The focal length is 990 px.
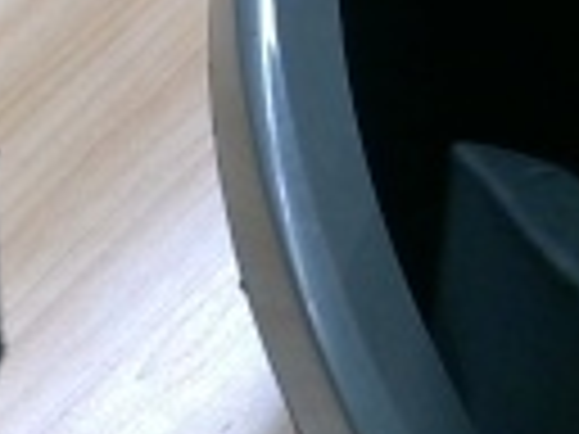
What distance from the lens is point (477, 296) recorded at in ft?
0.326

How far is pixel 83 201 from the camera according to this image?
398 millimetres

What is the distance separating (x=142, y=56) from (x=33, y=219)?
0.087 m

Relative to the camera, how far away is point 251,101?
0.101 metres

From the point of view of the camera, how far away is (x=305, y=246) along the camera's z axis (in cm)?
10.0

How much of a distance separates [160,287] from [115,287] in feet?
0.059

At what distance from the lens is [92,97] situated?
1.364 feet

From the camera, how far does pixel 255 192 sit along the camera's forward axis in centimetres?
10.1

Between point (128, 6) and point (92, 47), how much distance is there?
2.6 cm

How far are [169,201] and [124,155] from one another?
2.8 centimetres

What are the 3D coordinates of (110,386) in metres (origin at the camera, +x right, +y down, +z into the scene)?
(-0.069, 0.065, 0.370)

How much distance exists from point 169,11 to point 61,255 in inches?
4.80

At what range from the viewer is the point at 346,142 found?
10.1 cm

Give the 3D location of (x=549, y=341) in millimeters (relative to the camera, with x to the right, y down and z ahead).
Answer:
(21, 10, 85)

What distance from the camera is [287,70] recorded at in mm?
102

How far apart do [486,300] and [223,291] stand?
0.295 m

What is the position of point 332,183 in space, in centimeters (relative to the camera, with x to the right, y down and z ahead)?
(0.4, -0.3, 10.1)

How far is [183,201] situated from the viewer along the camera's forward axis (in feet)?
1.314
